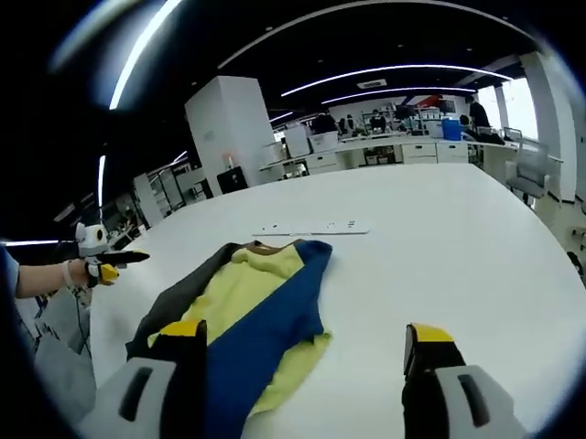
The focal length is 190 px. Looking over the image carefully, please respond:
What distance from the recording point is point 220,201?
1.111 metres

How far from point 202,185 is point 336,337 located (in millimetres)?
3796

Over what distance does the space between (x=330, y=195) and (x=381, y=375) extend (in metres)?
0.535

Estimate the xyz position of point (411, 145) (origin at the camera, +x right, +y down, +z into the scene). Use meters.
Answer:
(1.170, -0.954, 1.697)

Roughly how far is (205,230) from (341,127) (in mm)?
5567

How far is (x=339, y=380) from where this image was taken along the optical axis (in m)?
0.141

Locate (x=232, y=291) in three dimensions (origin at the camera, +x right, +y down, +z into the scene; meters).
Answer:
(-0.118, 0.095, 0.294)

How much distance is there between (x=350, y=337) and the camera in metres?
0.182

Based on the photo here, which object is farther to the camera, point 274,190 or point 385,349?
point 274,190

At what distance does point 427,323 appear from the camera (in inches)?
6.28

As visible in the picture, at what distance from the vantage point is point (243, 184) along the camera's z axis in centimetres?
266.2

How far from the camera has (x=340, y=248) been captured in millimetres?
339

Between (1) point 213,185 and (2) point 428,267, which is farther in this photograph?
(1) point 213,185

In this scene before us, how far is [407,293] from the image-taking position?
8.11 inches

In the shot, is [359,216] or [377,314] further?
[359,216]

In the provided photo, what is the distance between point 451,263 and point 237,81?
3.592 m

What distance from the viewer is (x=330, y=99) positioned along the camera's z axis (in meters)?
5.006
